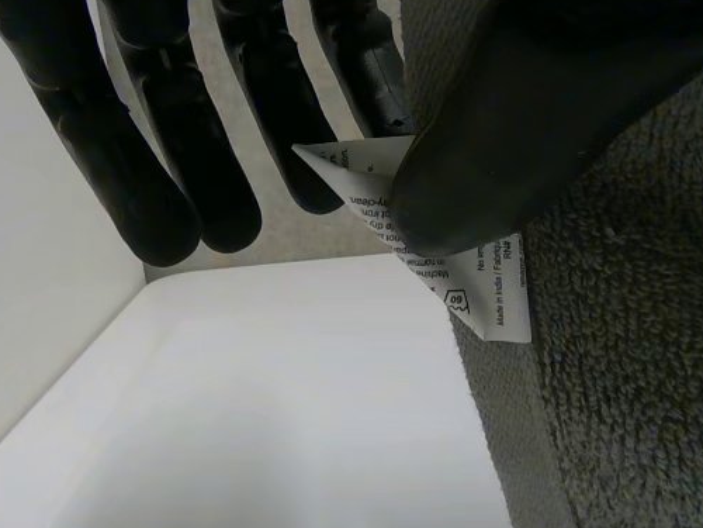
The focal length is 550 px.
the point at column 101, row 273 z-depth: 20.8 inches
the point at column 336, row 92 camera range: 23.5 inches
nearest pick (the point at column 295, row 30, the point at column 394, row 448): The point at column 394, row 448
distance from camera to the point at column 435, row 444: 12.5 inches
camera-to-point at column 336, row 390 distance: 14.8 inches
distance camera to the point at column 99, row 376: 16.6 inches
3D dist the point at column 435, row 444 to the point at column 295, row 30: 17.7 inches
